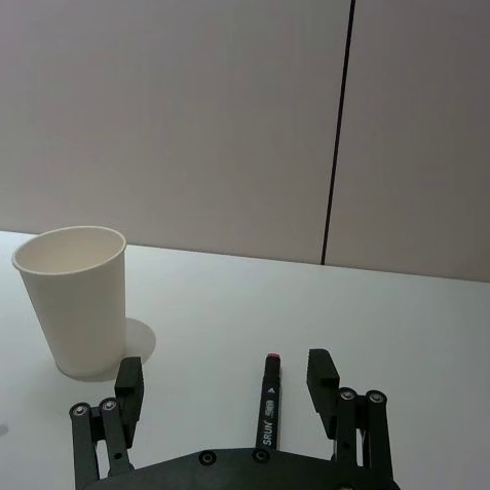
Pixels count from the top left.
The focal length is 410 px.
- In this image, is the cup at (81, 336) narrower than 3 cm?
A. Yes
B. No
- B
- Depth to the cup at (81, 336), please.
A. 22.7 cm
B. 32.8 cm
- B
